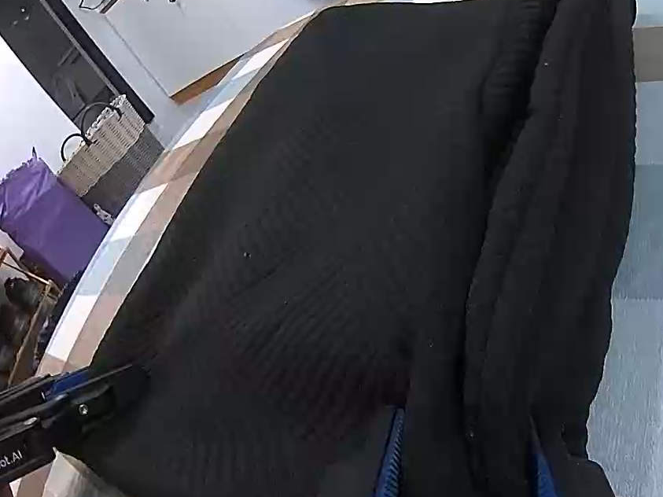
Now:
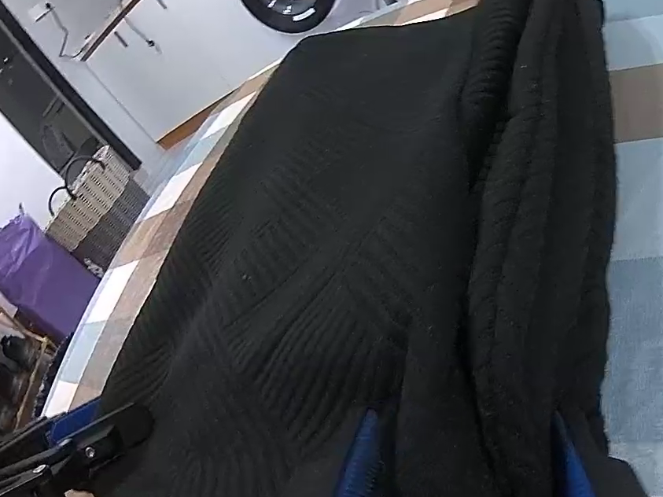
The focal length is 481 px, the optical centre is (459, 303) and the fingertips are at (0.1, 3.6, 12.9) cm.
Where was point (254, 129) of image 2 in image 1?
[267, 99]
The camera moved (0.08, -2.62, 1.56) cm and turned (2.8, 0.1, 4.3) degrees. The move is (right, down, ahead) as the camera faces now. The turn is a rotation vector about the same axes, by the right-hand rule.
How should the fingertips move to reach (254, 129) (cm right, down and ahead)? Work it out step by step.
Same point in image 1: (267, 99)
Lens distortion: too large to triangulate
Estimated depth ≈ 26.9 cm
Right of the camera ≈ -12.9 cm
Down from the camera ≈ -11.0 cm
From the fingertips = (right, down, depth) - fingertips = (-12.9, -11.0, 26.9) - (0.1, 3.6, 12.9) = (-13.0, -14.6, 14.0) cm
If I closed now, would that point be between the fingertips? no
